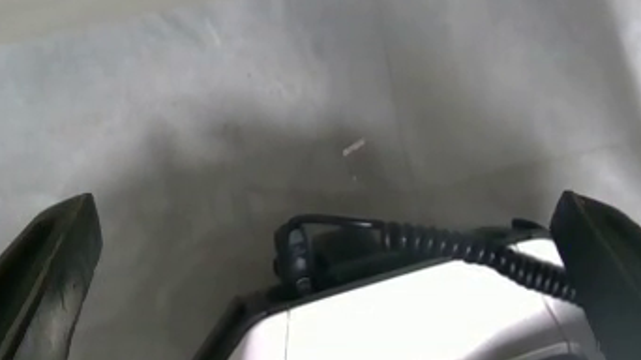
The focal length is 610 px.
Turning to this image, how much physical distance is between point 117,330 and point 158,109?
243 mm

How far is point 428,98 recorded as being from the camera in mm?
699

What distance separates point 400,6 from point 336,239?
1.056ft

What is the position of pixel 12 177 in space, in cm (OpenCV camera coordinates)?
(-31.5, -0.4, 60.7)

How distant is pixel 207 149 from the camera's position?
2.132ft

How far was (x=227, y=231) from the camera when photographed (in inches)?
26.07

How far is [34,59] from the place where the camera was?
60.3 cm

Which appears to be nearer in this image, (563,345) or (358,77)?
(563,345)

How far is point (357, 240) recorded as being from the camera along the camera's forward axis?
0.471 meters

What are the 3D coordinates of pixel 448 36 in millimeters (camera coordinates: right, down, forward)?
(139, -156, 699)

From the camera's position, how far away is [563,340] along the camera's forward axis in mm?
474

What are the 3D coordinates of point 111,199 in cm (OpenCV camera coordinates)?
(-22.1, 2.0, 63.1)

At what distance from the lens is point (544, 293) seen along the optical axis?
18.12 inches

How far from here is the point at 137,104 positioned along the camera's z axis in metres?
0.630

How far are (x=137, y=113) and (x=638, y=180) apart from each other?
0.591 metres

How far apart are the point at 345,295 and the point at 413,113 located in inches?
12.71

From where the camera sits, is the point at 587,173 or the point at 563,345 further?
the point at 587,173

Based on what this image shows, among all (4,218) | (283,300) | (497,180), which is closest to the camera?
(283,300)

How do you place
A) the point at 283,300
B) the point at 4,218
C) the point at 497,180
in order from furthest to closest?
the point at 497,180 > the point at 4,218 > the point at 283,300

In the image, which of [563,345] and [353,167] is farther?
[353,167]

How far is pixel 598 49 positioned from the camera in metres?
0.739

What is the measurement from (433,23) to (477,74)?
75mm

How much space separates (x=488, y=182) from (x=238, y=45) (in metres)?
0.322
